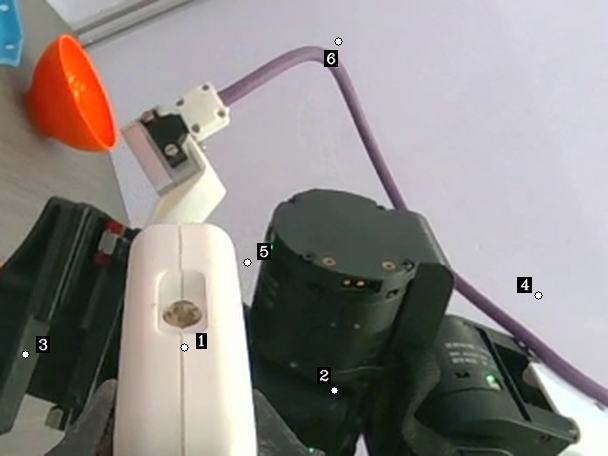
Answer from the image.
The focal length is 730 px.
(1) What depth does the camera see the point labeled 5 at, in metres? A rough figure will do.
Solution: 0.89 m
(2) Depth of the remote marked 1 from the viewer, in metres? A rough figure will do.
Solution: 0.10 m
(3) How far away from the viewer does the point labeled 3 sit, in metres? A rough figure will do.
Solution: 0.27 m
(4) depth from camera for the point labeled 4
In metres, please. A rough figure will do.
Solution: 0.86 m
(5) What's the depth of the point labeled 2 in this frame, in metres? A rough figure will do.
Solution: 0.30 m
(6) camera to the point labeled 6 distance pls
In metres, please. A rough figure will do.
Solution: 0.97 m
